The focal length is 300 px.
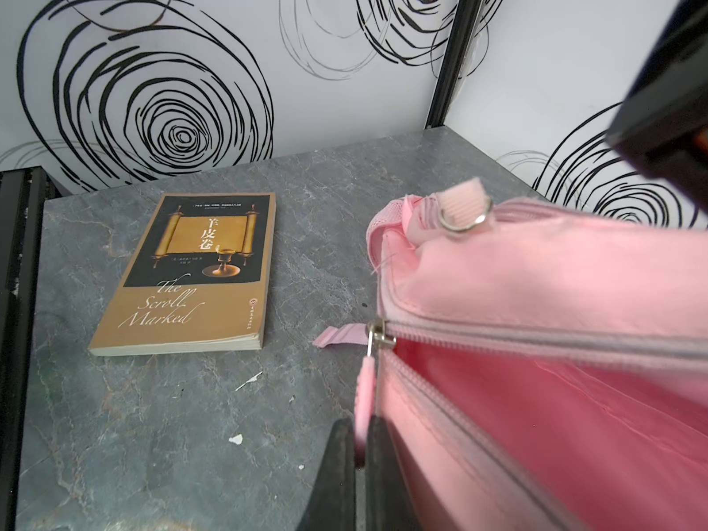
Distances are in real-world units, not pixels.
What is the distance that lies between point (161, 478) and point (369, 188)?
405 mm

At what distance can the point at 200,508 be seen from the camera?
8.40 inches

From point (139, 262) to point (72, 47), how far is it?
0.872ft

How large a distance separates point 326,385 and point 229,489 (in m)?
0.100

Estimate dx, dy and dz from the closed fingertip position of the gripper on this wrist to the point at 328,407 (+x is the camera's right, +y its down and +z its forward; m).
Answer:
(-0.023, 0.068, 0.170)

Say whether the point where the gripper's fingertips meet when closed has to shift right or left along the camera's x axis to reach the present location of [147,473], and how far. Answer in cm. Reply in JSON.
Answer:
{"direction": "left", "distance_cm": 15.3}

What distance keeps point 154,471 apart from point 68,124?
1.422 ft

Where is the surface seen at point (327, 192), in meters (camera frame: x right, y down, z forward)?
(-0.041, -0.106, 0.460)

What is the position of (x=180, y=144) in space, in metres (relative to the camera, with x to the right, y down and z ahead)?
(-0.280, -0.184, 0.482)

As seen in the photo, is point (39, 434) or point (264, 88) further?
point (264, 88)

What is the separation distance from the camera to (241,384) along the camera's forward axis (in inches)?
10.59

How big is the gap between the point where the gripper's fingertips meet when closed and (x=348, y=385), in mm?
193

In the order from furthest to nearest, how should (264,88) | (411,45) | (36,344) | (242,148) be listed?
(411,45)
(242,148)
(264,88)
(36,344)

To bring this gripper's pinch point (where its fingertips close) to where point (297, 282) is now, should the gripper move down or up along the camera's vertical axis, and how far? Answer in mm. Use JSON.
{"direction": "up", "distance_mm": 32}

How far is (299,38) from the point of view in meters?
0.471

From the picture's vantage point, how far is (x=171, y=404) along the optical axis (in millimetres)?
253

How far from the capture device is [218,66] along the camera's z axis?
1.448ft

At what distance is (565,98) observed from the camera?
504mm

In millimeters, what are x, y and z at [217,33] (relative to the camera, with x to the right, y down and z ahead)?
(-191, -305, 417)

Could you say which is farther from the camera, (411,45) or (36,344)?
(411,45)

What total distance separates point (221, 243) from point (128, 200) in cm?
16.4

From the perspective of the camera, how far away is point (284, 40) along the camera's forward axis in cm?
46.3

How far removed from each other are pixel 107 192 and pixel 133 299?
0.200 meters

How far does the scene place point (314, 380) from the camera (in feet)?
0.914

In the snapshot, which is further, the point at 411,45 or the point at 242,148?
the point at 411,45

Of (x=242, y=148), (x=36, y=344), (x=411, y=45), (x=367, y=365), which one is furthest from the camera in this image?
(x=411, y=45)

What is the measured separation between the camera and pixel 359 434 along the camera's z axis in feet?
0.284
